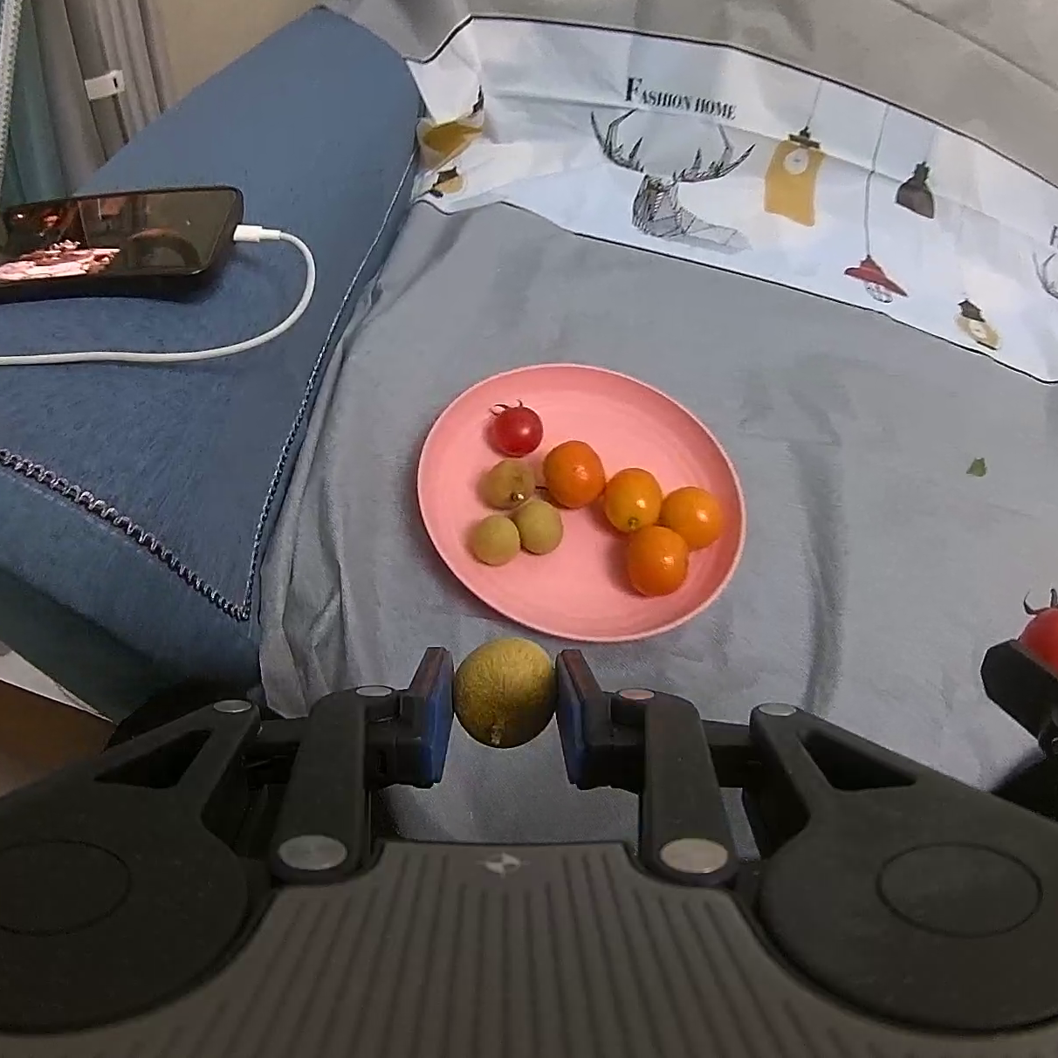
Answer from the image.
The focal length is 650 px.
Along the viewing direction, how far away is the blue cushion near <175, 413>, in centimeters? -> Depth: 25.3 cm.
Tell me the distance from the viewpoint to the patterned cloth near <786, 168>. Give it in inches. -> Close to 24.3 in.
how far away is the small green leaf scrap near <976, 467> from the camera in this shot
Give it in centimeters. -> That's 46.4 cm.
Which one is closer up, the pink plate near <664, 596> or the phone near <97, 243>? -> The phone sits closer.
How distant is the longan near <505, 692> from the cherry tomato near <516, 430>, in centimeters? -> Best guess: 29.0 cm.
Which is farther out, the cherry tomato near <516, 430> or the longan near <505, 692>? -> The cherry tomato is more distant.
